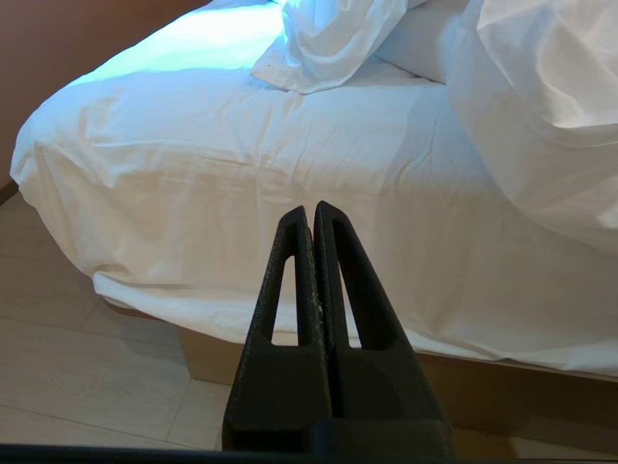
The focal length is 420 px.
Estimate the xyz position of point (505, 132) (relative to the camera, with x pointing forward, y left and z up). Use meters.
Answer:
(0.278, -0.124, 0.063)

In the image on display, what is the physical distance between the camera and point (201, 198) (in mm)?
500

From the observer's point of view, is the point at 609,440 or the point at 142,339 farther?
the point at 142,339

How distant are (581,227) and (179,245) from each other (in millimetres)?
430

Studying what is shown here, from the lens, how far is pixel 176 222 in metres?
0.526

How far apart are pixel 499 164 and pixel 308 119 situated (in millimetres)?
245

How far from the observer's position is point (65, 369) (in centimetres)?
84.4

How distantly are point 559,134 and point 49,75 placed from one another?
5.678 ft

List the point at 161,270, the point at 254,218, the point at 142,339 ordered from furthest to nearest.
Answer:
the point at 142,339 → the point at 161,270 → the point at 254,218

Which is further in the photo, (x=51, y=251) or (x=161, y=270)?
(x=51, y=251)

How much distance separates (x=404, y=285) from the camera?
19.75 inches

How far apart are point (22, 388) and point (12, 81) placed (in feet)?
3.434

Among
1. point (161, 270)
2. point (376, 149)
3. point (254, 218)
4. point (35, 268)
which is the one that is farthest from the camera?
point (35, 268)

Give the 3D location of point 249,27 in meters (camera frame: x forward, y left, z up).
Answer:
(0.775, 0.110, 0.377)

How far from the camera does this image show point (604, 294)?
1.524 feet

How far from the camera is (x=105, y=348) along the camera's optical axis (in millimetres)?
885

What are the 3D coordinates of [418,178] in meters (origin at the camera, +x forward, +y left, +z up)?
(0.446, -0.112, 0.055)

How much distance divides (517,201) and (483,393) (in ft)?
1.604

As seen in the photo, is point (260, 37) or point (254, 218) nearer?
point (254, 218)

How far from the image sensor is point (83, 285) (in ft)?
3.378

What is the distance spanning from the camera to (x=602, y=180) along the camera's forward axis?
0.885 ft

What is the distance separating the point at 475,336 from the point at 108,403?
683mm

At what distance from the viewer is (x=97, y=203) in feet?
1.732
